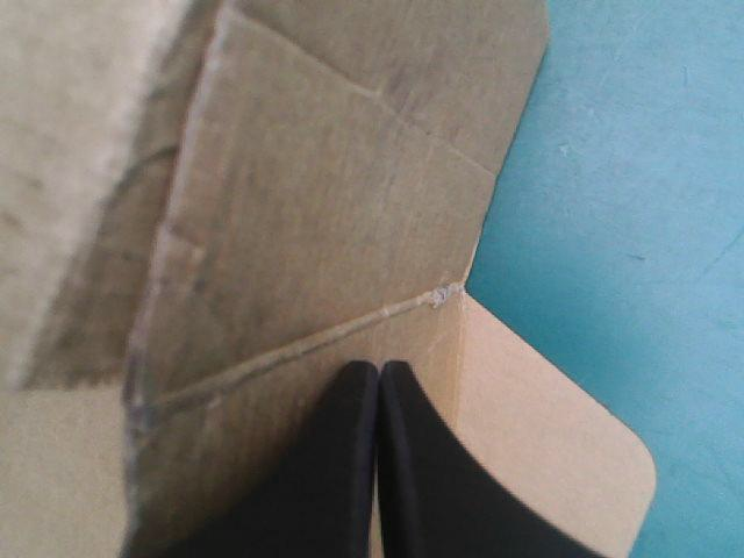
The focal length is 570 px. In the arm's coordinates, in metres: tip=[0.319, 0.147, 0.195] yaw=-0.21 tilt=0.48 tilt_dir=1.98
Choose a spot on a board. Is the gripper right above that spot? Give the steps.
Board: at (302, 234)
Spot straight below the gripper: (441, 351)
Error right in the image ~ -0.003 m
Error up in the image ~ 0.034 m
Image right, in the arm's axes = (cos(yaw), sin(yaw)) = (cos(-0.21), sin(-0.21)) = (0.978, -0.208)
Image up, in the arm's axes = (-sin(yaw), cos(yaw)) = (0.208, 0.978)
Move = error right * image right + error up * image up = -0.003 * (0.978, -0.208) + 0.034 * (0.208, 0.978) = (0.004, 0.034) m
Goal = tip + move = (0.319, 0.147) + (0.004, 0.034) = (0.323, 0.181) m
Length of the move = sqrt(0.004**2 + 0.034**2) = 0.034 m
Lined up (within 0.02 m)? 0.034 >= 0.02, so no
